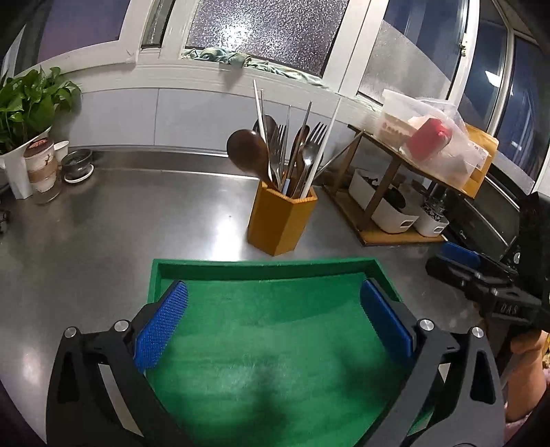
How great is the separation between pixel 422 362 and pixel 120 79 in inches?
21.91

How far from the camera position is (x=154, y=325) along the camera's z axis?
72 mm

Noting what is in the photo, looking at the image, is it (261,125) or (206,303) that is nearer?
(206,303)

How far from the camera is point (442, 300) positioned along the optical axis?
34.0 centimetres

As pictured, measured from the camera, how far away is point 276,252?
0.321m

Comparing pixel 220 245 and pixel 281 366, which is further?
pixel 220 245

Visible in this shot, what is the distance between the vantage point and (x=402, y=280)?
35.9cm

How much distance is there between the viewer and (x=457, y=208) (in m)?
0.544

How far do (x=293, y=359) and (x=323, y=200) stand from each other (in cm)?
39.4

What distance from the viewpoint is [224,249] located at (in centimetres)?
30.7

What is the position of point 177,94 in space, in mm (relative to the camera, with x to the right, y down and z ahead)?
(-202, -264, 346)

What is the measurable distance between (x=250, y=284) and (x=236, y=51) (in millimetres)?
466

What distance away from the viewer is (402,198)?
1.391 feet

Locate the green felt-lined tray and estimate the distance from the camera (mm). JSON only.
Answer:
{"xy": [261, 266], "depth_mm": 248}

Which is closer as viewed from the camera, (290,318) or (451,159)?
(290,318)

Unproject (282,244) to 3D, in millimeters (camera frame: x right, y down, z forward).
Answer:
(10, 34, 315)

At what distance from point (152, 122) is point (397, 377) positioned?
0.626 meters

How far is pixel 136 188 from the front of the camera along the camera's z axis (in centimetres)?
35.2
